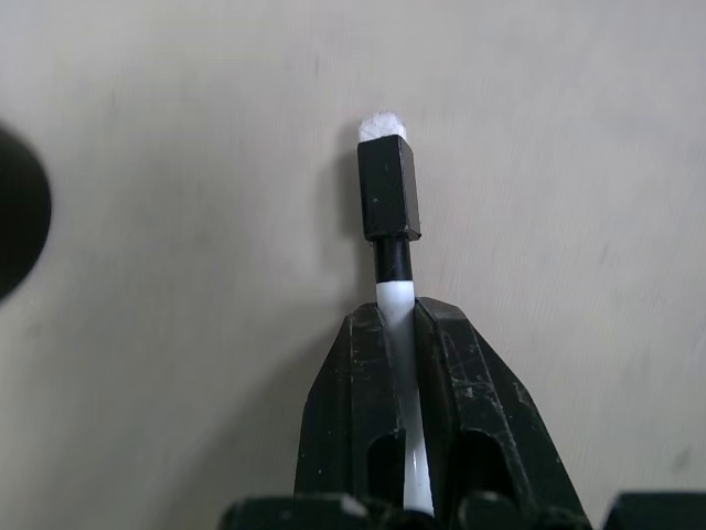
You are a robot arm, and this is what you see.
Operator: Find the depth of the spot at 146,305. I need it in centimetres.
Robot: About 10.9 centimetres.
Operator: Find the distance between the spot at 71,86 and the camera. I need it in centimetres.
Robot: About 11.7 centimetres.
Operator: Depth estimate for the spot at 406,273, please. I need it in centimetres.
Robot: About 9.7 centimetres.
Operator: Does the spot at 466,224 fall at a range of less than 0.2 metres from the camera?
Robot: Yes.
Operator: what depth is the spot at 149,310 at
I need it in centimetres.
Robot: About 10.8 centimetres.
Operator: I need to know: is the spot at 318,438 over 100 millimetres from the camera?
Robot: No.
